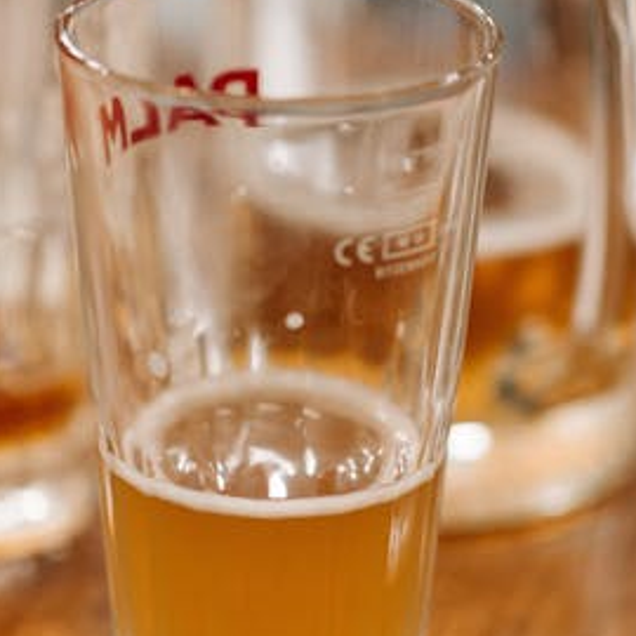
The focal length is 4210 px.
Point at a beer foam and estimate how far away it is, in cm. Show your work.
Location: (260, 389)
Edge pixels: (102, 444), (418, 439)
Size in the image = √((418 − 102)² + (444 − 439)²) = 316 px
Actual size ≈ 5.3 cm
Depth = focal length × actual size / size in the image = 4210 × 5.3 / 316 = 70.6 cm
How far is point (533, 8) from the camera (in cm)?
84.7
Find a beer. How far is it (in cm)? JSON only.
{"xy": [269, 540], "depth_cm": 69.4}
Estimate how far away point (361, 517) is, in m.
0.697
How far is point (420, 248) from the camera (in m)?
0.696
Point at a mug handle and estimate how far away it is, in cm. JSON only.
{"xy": [611, 55], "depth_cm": 82.9}
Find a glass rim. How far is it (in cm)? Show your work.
Location: (302, 102)
Edge pixels: (53, 31), (500, 50)
Size in the image = √((500 − 53)² + (50 − 31)²) = 447 px
Actual size ≈ 7.3 cm
Depth = focal length × actual size / size in the image = 4210 × 7.3 / 447 = 68.8 cm
